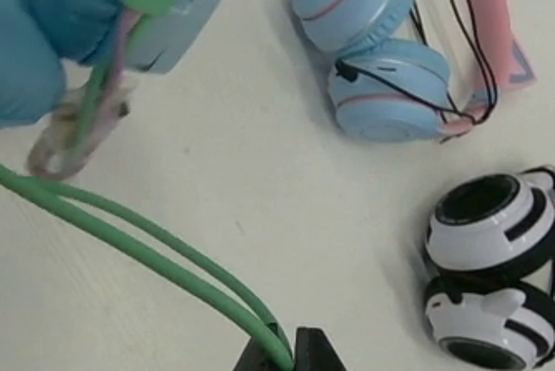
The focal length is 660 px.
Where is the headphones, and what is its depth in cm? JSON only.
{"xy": [502, 228], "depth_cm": 45.7}
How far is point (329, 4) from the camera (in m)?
0.399
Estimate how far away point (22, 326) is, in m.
0.366
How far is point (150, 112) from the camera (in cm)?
39.9
